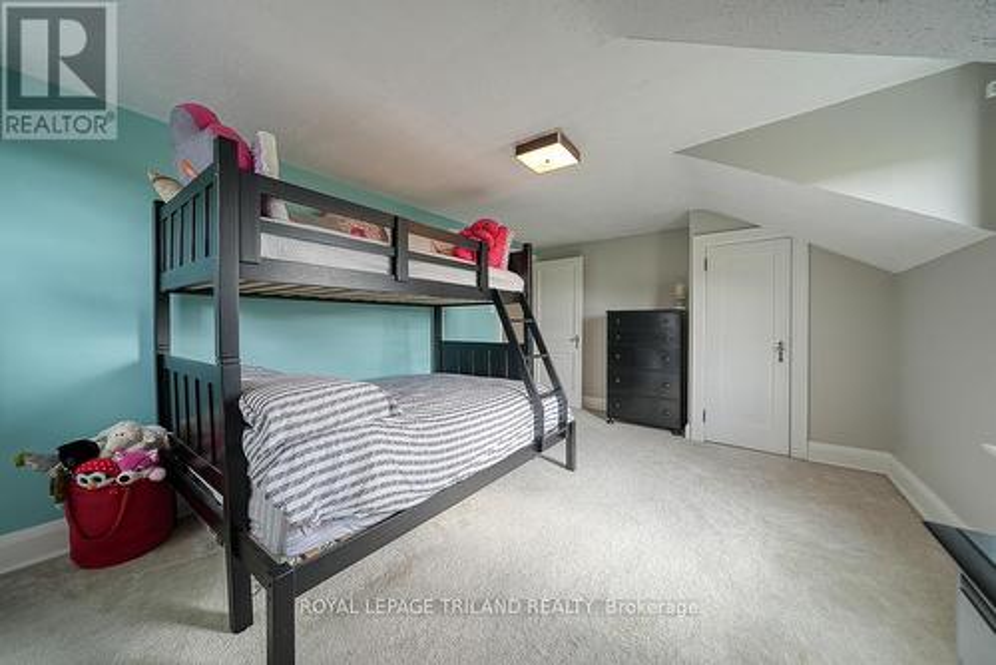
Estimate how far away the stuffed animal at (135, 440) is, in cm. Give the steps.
Edges: (94, 442), (168, 432)
Actual size ≈ 35.6 cm
Apparent size = sqrt((168 - 94)^2 + (442 - 432)^2) = 75 px
Focal length ≈ 330 px
Distance from the camera = focal length * actual size / apparent size = 330 * 35.6 / 75 = 156.6 cm
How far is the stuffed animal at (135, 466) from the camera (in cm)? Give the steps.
Edges: (116, 466), (163, 466)
Actual size ≈ 21.7 cm
Apparent size = 163 - 116 = 47 px
Distance from the camera = focal length * actual size / apparent size = 330 * 21.7 / 47 = 152.4 cm
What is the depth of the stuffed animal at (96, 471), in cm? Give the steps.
Edges: (71, 481), (119, 469)
Actual size ≈ 21.2 cm
Apparent size = sqrt((119 - 71)^2 + (481 - 469)^2) = 49 px
Distance from the camera = focal length * actual size / apparent size = 330 * 21.2 / 49 = 142.8 cm
